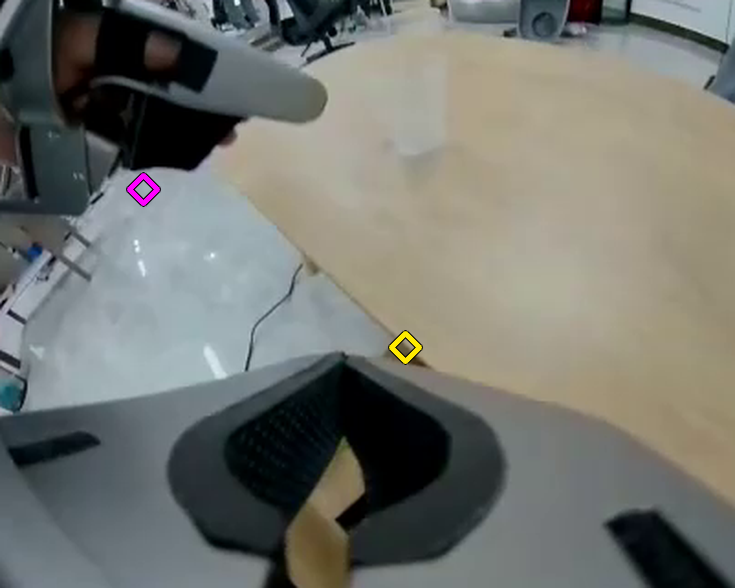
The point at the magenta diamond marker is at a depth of 136.9 centimeters.
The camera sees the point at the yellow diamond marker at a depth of 17.2 centimeters.
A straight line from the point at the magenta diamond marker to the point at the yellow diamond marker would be 199.2 centimeters long.
